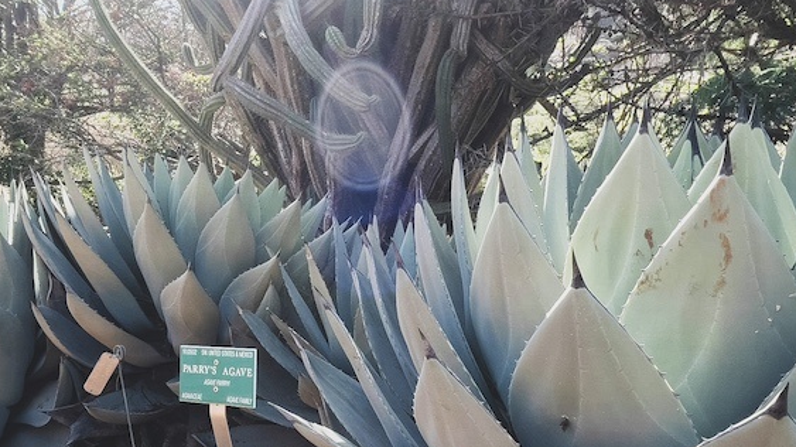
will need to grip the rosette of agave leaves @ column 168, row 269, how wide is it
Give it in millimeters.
Roughly 589 mm.
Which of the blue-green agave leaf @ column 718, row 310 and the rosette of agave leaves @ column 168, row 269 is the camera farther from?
The rosette of agave leaves.
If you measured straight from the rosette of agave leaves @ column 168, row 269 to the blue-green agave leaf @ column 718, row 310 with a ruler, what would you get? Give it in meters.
Roughly 1.005 m in a straight line.
